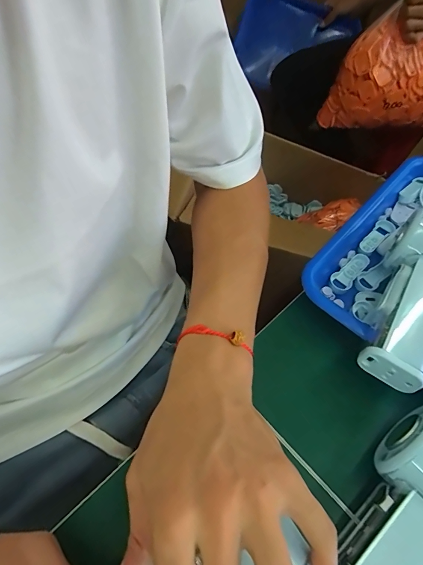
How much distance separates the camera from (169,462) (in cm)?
17.1

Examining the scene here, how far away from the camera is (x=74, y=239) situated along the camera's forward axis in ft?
0.704

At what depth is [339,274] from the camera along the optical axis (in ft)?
1.048

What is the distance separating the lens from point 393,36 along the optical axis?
1.979 ft

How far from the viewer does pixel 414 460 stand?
8.41 inches

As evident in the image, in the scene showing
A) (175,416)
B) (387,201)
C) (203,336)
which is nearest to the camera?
(175,416)

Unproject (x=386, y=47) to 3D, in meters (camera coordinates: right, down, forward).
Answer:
(0.326, -0.437, 0.605)

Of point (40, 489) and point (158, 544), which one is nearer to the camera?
point (158, 544)

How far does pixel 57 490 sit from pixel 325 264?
31.3 cm

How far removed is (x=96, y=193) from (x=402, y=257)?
24.0 cm

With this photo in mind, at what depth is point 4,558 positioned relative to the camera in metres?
0.181

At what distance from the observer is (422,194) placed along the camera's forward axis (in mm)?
373

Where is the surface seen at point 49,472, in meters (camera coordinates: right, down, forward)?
(-0.142, 0.165, 0.312)

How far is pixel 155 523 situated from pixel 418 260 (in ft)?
0.829

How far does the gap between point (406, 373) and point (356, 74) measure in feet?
2.125

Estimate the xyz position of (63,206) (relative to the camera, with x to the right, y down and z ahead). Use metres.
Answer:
(-0.086, -0.045, 0.197)

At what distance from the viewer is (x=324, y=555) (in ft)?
0.566

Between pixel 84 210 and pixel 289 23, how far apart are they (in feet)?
3.815

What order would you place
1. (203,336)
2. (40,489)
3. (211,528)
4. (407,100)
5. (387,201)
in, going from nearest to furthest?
(211,528)
(203,336)
(40,489)
(387,201)
(407,100)

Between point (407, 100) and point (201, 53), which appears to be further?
point (407, 100)

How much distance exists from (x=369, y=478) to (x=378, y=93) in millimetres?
690

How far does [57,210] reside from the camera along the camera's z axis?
195 mm

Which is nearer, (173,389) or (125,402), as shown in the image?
(173,389)
